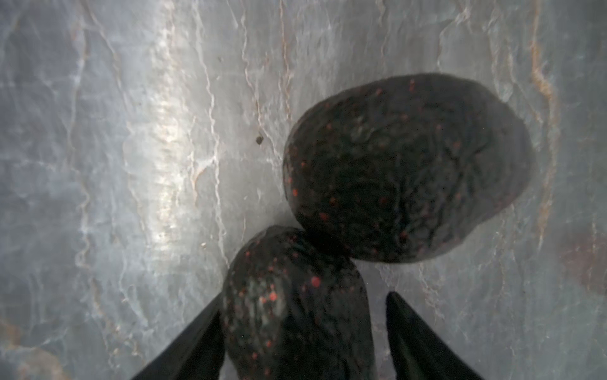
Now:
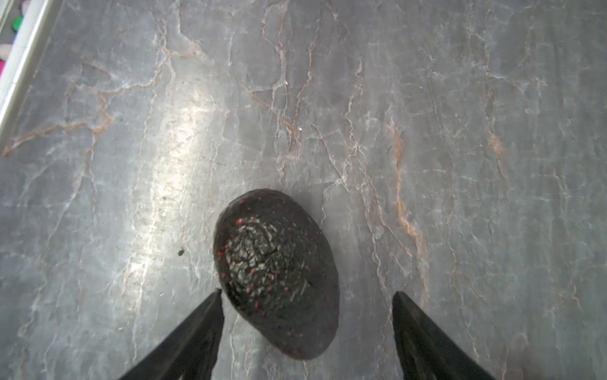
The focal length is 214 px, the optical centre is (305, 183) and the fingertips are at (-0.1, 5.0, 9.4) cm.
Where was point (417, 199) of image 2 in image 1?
[557, 41]
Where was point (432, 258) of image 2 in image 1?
[565, 123]
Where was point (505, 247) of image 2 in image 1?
out of view
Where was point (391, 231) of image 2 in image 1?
[522, 90]
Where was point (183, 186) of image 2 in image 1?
[244, 38]
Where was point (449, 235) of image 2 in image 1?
[588, 92]
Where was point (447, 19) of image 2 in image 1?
out of view
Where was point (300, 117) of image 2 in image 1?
out of view
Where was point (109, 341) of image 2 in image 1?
[193, 259]
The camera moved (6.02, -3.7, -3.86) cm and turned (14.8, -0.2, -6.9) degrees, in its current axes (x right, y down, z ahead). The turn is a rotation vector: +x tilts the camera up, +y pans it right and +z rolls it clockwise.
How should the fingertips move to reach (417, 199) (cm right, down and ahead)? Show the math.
In image 1: (557, 41)
Lens distortion: small
Corrected for the turn = (557, 41) rotated by (-14.8, 0.2, 6.9) degrees = (543, 136)
Parallax in x = 543 - 417 = 126 px
Pixels from centre = 543 - 305 = 238 px
Depth = (focal length × move right - pixels from centre × move ahead) / parallax = (214 × 6.02 - 238 × (-3.86)) / 126 = (1288.28 - (-918.68)) / 126 = 2206.96 / 126 = 17.5 cm
Right of the camera = (x - centre x) × depth / focal length = (417 - 305) × 17.5 / 214 = 9.2 cm
Down from the camera = (y - centre y) × depth / focal length = (199 - 183) × 17.5 / 214 = 1.3 cm
From the fingertips = (right, down, depth) - fingertips = (9.2, 1.3, 17.5) - (-0.1, 5.0, 9.4) = (9.3, -3.7, 8.1) cm
Would the fingertips close on that exact spot? no
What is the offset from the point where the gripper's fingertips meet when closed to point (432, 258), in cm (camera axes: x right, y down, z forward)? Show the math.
In image 1: (565, 123)
Lens distortion: small
Corrected for the turn = (565, 123) rotated by (-14.8, 0.2, 6.9) degrees = (564, 210)
Parallax in x = 564 - 432 = 132 px
Pixels from centre = 564 - 305 = 259 px
Depth = (focal length × move right - pixels from centre × move ahead) / parallax = (214 × 6.02 - 259 × (-3.86)) / 132 = (1288.28 - (-999.74)) / 132 = 2288.02 / 132 = 17.3 cm
Right of the camera ≈ 10.4 cm
Down from the camera ≈ 5.7 cm
From the fingertips = (right, down, depth) - fingertips = (10.4, 5.7, 17.3) - (-0.1, 5.0, 9.4) = (10.5, 0.7, 7.9) cm
Would the fingertips close on that exact spot? no
